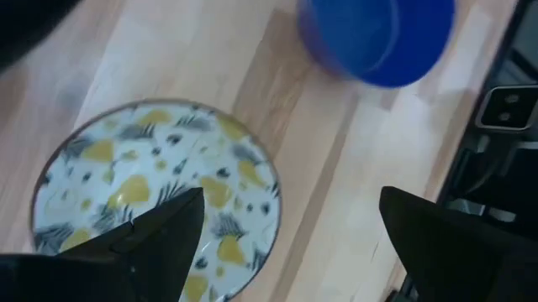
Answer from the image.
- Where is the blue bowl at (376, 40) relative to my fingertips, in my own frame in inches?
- Right 3.2 inches; up 2.7 inches; forward 6.3 inches
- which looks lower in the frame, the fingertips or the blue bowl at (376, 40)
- The fingertips
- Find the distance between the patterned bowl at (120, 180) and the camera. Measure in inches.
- 6.6 inches
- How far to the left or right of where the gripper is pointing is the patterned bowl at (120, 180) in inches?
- Left 4.1 inches
